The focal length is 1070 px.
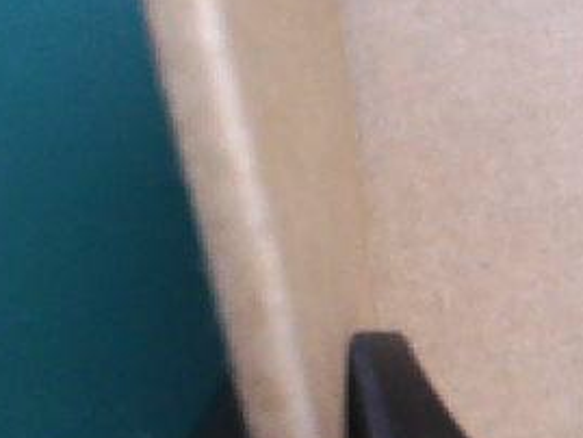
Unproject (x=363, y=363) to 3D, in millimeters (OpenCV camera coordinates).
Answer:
(7, 14, 108)

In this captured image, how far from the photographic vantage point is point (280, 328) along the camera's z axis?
0.278ft

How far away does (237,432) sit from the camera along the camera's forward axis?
0.315 feet

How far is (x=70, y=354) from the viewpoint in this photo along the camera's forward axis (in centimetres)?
20.0

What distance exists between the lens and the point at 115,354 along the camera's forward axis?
19.9 centimetres

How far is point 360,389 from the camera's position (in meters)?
0.10

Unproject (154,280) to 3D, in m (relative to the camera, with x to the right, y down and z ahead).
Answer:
(-0.025, 0.011, 0.196)

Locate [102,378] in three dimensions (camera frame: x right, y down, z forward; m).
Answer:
(-0.034, 0.029, 0.200)

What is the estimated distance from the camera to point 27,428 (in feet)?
0.67

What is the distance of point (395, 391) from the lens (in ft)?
0.33

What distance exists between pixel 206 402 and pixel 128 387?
0.01 metres

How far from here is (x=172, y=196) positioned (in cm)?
19.2

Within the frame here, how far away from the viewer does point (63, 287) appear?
0.20 metres
